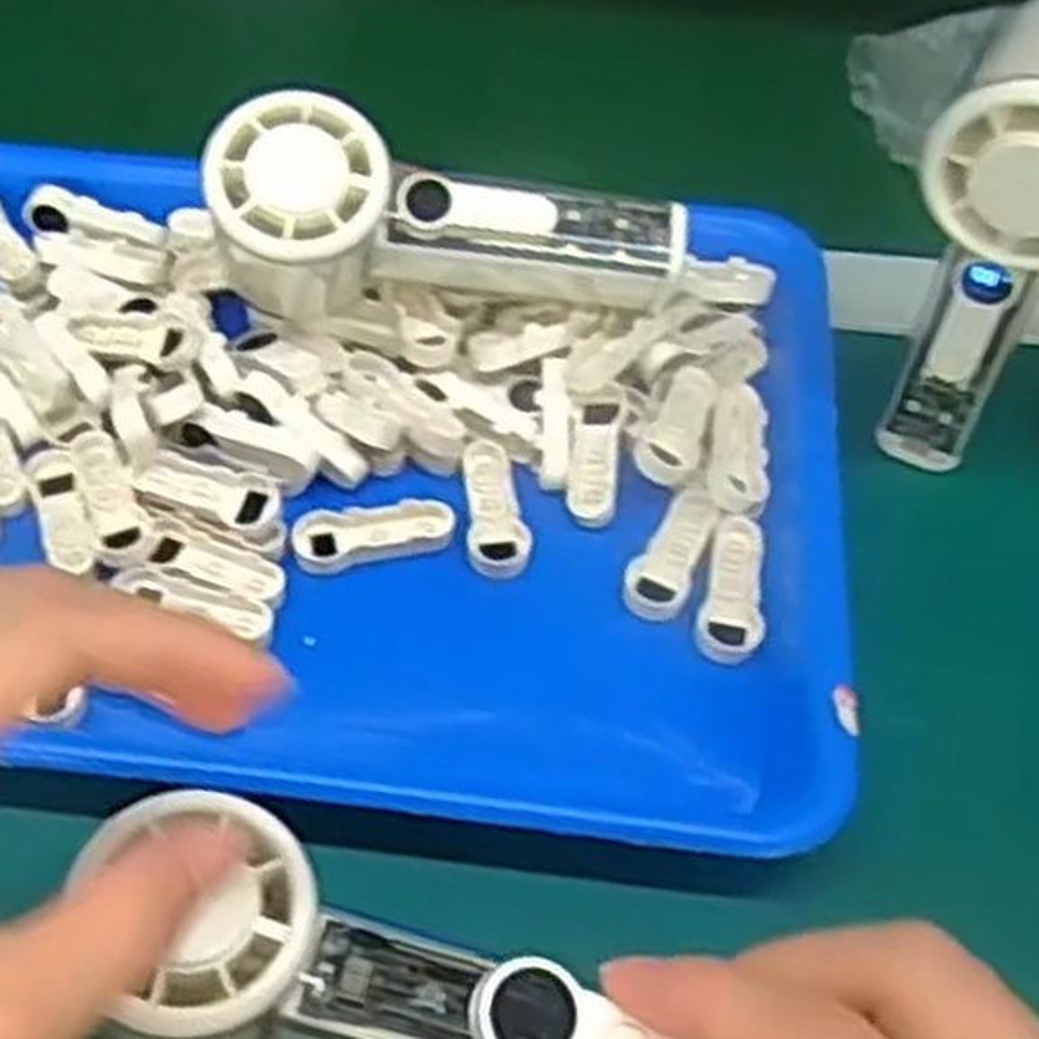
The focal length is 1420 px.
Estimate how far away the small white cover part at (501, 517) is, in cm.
45.9
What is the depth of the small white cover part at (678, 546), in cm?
44.8
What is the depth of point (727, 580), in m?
0.438
